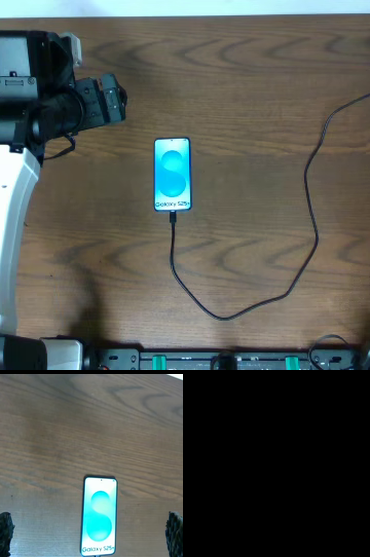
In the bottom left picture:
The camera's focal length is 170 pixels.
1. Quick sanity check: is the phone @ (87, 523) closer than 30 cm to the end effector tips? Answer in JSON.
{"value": true}
